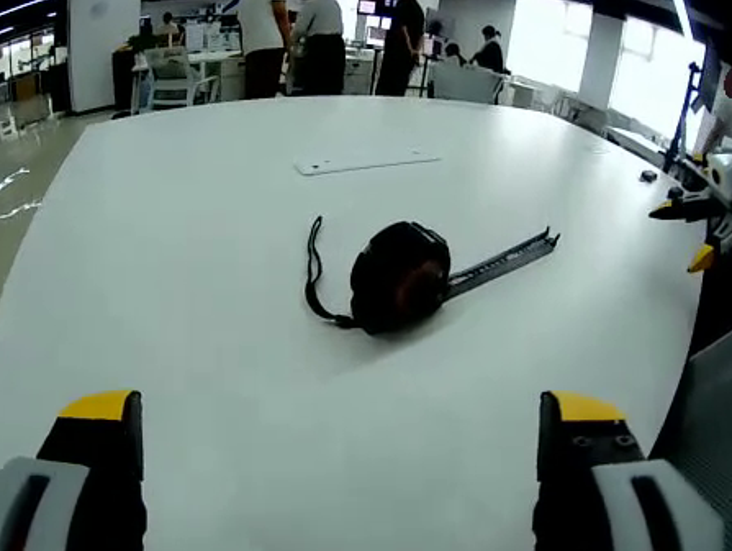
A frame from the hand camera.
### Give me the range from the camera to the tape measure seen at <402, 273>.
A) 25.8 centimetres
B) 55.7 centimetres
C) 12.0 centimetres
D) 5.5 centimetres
A)

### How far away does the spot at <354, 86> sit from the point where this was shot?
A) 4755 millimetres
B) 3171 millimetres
B)

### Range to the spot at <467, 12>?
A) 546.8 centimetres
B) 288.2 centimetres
A)

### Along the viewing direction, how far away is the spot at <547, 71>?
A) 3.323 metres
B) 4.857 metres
B)

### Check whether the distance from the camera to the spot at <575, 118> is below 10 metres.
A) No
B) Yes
B)

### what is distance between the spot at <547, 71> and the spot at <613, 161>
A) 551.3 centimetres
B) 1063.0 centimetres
A)

